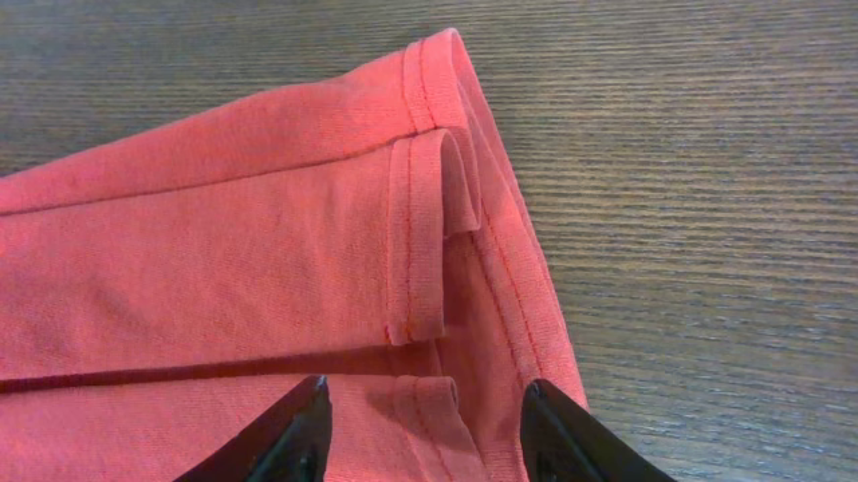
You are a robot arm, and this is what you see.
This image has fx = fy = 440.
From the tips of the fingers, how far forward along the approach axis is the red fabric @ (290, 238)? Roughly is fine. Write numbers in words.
Four centimetres.
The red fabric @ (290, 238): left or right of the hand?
Left.
